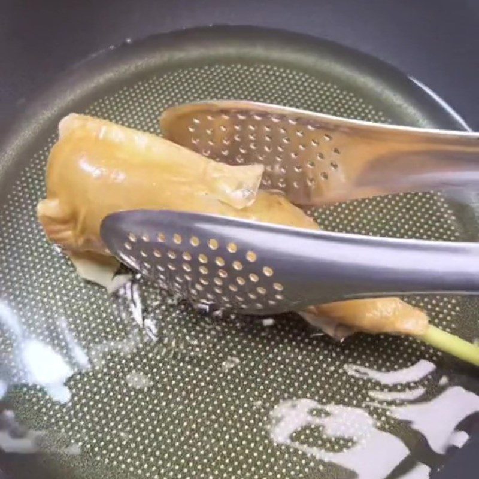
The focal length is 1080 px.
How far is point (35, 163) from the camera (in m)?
0.420
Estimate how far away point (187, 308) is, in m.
0.379
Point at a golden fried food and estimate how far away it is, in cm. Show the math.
Position in the image: (172, 183)
Edges: (52, 153), (427, 318)
Span in the image = √((427 - 52)² + (318 - 153)²) = 410 px
Actual span ≈ 13.0 cm
Distance from the camera = focal length × actual span / span in the image = 1080 × 13.0 / 410 = 34.2 cm
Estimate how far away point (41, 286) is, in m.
0.387
